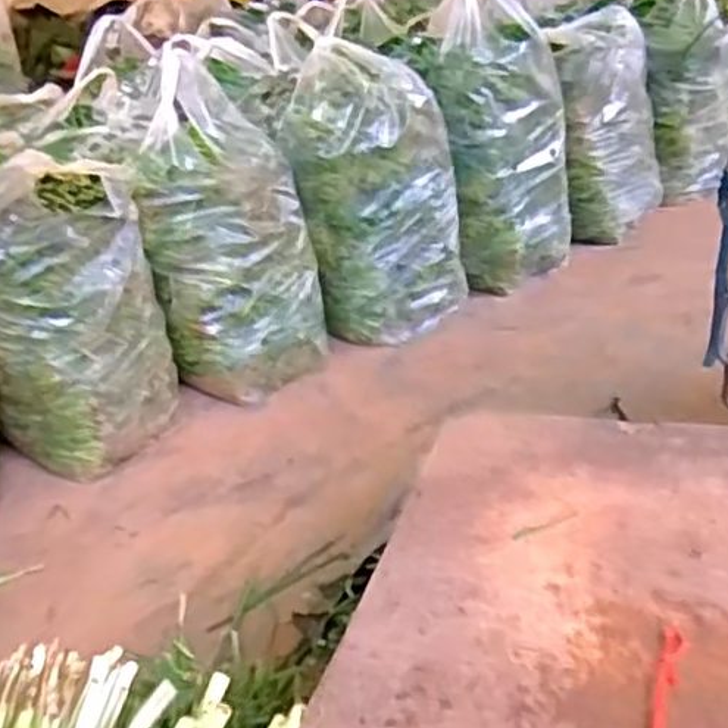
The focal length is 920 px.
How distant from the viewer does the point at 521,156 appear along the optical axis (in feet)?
6.226

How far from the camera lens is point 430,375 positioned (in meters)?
1.722

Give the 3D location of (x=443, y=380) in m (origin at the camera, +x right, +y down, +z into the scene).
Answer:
(0.147, 0.030, 1.702)

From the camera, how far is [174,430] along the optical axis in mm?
1619

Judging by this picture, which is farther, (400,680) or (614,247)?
(614,247)

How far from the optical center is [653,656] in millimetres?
570

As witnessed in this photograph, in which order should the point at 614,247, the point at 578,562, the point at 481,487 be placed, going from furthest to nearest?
1. the point at 614,247
2. the point at 481,487
3. the point at 578,562

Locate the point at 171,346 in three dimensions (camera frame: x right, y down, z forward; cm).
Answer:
(-33.6, -3.1, 159.2)

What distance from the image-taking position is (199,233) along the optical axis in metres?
1.572

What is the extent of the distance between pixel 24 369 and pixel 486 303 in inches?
38.18

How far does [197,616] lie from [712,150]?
5.814 ft

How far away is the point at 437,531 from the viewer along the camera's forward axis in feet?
2.334

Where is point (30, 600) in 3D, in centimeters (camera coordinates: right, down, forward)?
(-46.3, 32.8, 125.8)

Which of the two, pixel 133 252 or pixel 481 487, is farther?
pixel 133 252

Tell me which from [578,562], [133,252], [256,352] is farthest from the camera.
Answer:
[256,352]

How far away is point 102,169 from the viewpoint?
4.629 ft

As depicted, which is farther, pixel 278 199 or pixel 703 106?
pixel 703 106

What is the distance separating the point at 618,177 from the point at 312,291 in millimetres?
893

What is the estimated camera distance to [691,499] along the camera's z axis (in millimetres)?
711

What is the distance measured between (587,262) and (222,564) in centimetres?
118.7

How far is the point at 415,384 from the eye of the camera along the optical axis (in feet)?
5.593

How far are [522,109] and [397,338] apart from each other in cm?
52.9

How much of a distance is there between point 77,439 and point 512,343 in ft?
2.743
